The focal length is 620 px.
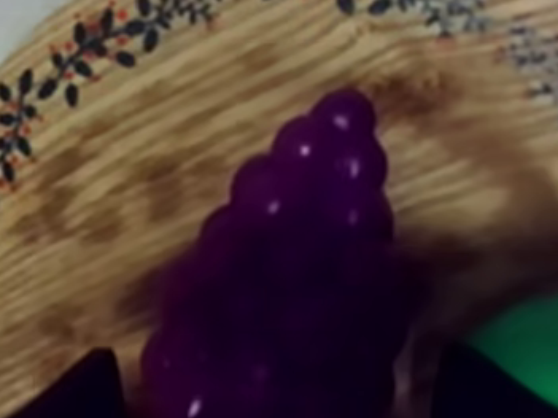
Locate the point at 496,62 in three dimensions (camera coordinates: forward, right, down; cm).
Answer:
(17.4, 6.6, -4.5)

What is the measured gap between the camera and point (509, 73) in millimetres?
173

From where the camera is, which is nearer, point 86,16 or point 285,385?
point 285,385

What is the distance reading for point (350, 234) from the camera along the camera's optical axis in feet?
0.505

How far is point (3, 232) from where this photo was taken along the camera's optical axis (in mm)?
217

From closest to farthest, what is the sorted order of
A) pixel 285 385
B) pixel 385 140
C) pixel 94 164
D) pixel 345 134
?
pixel 285 385, pixel 345 134, pixel 385 140, pixel 94 164

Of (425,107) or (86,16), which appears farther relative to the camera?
(86,16)

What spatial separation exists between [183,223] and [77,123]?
0.053 m

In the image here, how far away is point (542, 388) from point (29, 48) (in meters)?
0.200

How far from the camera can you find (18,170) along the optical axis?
214mm

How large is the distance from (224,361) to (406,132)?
0.299 ft

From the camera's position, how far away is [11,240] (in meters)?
0.217

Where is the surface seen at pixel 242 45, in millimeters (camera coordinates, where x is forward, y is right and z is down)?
(194, -12, -53)

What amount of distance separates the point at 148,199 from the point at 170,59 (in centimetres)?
4.9

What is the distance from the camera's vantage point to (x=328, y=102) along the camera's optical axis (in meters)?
0.171

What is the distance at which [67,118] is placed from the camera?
0.685 ft

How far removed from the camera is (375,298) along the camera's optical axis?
15.2 cm

